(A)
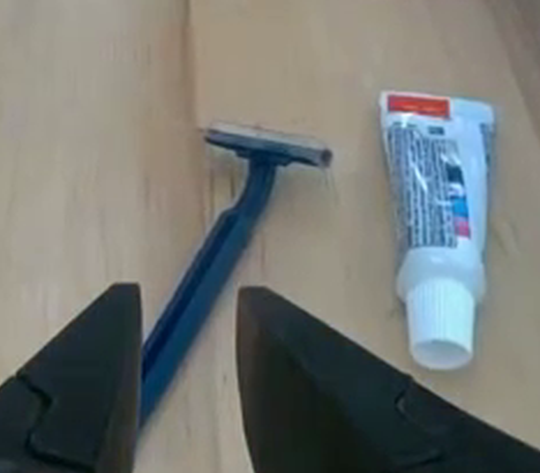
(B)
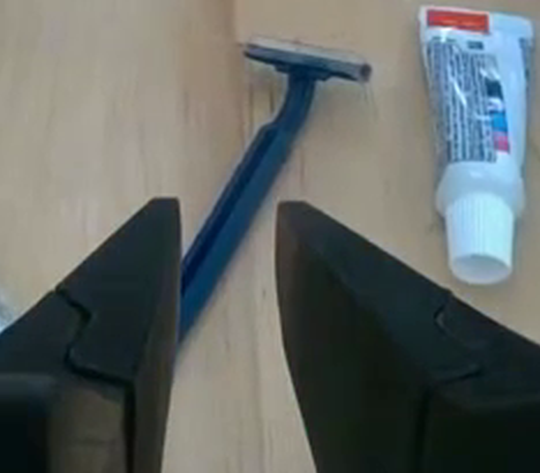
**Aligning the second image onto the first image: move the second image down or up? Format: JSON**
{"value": "down"}

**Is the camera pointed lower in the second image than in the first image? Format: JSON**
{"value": "yes"}

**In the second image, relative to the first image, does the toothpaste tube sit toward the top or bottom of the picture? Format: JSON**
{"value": "top"}

